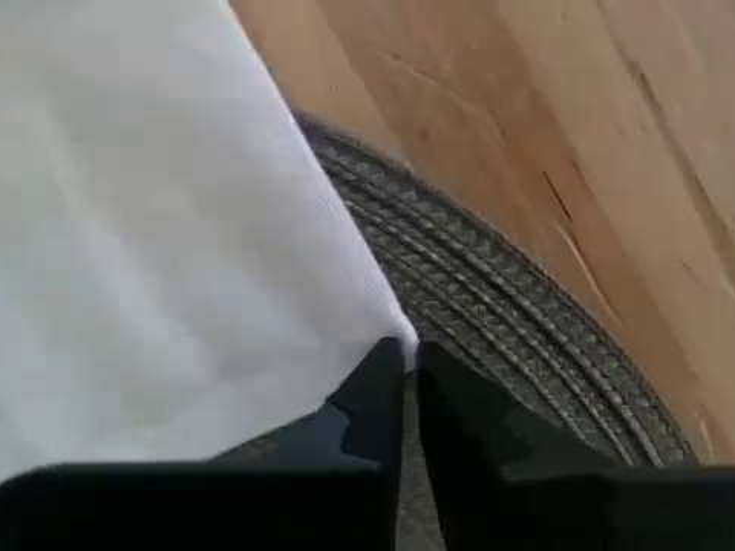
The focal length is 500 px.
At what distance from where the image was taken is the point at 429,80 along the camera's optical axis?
10.3 centimetres

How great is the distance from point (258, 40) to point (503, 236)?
6.7 centimetres

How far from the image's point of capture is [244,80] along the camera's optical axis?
0.349ft

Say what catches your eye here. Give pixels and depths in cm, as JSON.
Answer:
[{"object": "mat", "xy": [518, 331], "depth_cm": 11.2}]

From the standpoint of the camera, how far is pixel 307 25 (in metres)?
0.10

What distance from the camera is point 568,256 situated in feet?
0.36

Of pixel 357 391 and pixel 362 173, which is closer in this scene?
pixel 357 391

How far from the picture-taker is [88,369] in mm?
122

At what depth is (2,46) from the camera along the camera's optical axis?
4.31 inches

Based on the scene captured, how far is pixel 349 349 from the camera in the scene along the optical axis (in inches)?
4.52

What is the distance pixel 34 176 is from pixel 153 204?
29mm

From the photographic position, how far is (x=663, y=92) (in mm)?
97

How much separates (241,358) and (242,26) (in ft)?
0.24

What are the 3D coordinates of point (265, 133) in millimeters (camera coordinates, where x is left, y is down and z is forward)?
(22, -31, 108)

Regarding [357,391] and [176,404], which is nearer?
[357,391]

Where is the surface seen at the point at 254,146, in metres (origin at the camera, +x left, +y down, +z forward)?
(0.025, -0.028, 0.109)

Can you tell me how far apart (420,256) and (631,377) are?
0.06 metres

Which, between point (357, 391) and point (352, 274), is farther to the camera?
point (352, 274)
